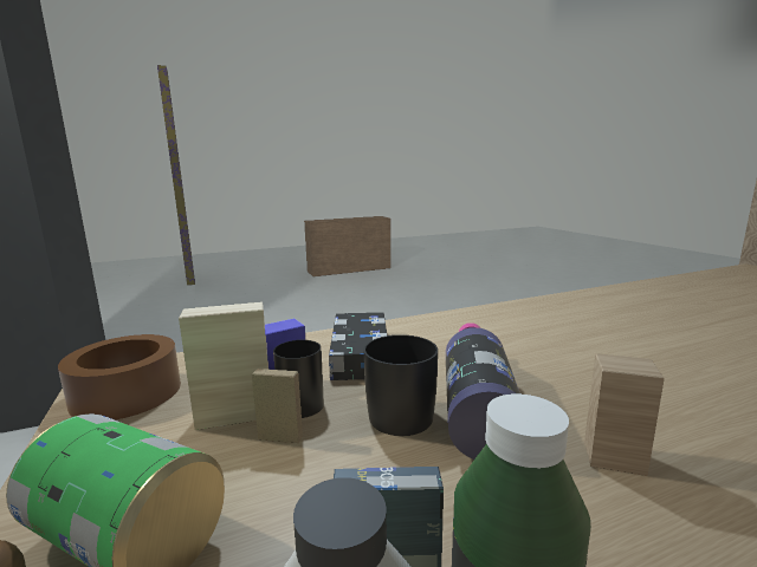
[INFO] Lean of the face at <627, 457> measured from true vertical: 0 degrees
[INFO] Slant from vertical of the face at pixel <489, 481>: 27 degrees
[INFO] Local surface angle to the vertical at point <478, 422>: 0 degrees
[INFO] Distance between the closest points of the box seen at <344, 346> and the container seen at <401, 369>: 0.04 m
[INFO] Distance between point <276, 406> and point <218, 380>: 0.06 m
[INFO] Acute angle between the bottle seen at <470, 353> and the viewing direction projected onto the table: 8 degrees
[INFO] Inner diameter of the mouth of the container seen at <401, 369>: 0.06 m
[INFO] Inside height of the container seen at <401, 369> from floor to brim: 0.07 m
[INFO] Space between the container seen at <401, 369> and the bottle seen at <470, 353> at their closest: 0.01 m
